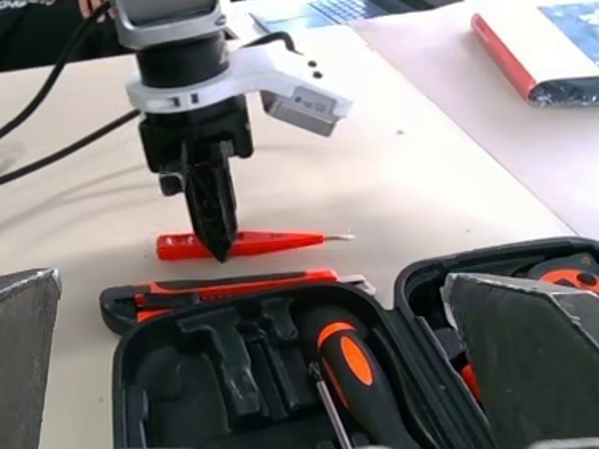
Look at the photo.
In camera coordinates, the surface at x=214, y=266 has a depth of 0.366 m.
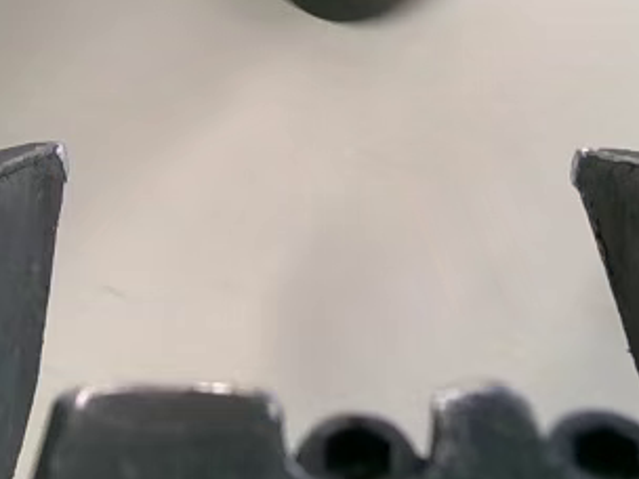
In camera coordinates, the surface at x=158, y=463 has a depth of 0.051 m.
